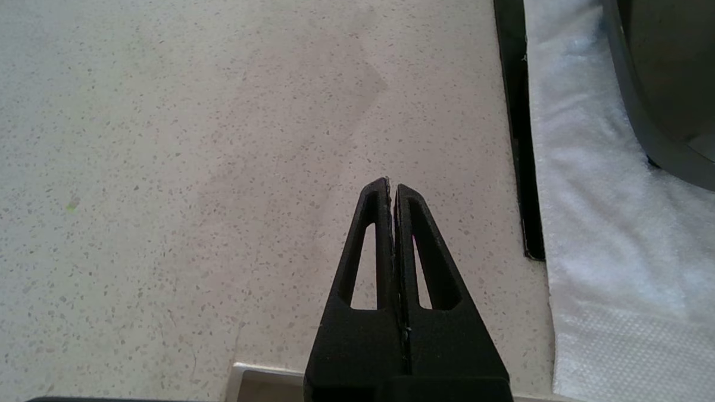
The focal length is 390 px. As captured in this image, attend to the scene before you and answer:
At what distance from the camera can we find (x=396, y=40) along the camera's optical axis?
18.04 inches

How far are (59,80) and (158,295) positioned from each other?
0.28 m

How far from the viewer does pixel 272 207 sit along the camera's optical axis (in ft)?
1.09

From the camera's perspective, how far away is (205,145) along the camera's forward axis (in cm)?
36.4

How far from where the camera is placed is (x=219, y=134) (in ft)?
1.22

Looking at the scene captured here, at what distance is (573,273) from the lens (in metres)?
0.31

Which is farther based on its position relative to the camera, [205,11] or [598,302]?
[205,11]

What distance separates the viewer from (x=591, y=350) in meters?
0.29

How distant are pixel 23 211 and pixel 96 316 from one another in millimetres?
125

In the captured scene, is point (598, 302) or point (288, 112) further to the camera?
point (288, 112)

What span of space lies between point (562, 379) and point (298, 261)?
213mm

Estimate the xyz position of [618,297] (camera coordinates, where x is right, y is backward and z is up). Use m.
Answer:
(0.203, -0.302, -0.075)

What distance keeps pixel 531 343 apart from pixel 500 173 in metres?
0.15

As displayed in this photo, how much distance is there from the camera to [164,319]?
0.931 feet

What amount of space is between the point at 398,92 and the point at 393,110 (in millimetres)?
27

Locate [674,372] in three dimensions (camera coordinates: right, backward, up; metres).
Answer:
(0.228, -0.279, -0.123)

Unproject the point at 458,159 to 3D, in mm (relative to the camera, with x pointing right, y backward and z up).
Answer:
(95, -370, 39)

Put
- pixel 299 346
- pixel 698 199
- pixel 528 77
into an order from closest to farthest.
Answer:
pixel 299 346 < pixel 698 199 < pixel 528 77

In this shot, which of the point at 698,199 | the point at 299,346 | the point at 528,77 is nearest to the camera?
the point at 299,346

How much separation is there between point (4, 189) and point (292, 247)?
263 mm

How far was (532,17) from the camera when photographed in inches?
18.65

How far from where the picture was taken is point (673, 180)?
34.8cm
